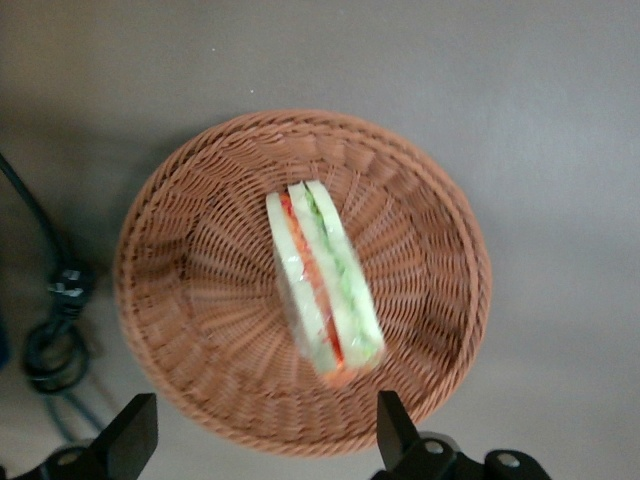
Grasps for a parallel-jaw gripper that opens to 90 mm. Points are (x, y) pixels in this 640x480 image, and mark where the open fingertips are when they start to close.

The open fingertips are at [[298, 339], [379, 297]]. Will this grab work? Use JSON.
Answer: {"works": true}

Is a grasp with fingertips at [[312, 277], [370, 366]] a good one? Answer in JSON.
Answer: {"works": false, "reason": "slips"}

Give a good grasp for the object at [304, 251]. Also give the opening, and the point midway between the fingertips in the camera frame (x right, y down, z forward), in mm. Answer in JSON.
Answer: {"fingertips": [[289, 330], [390, 298]], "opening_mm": 71, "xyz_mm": [11, 46, 257]}

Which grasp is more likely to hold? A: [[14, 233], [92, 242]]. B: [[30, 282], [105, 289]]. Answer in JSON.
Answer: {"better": "B", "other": "misses"}

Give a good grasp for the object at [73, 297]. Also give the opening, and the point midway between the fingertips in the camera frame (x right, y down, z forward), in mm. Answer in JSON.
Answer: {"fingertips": [[41, 285], [95, 288]], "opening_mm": 46, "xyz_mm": [-214, 36, 325]}

